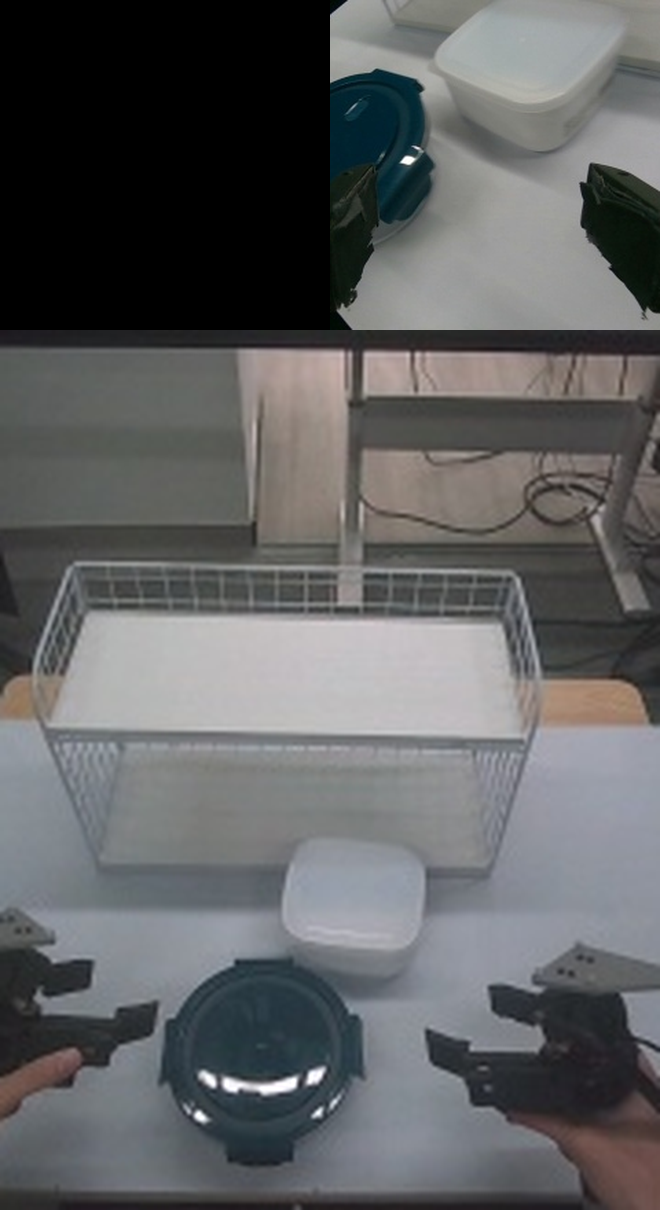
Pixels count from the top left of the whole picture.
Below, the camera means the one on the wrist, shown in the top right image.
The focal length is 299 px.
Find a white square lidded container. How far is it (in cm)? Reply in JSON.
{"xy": [538, 70], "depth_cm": 20.2}
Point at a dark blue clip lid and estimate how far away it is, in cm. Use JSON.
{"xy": [334, 153], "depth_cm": 20.9}
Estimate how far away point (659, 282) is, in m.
0.07
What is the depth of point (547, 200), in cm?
21.7
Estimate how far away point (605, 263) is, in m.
0.18
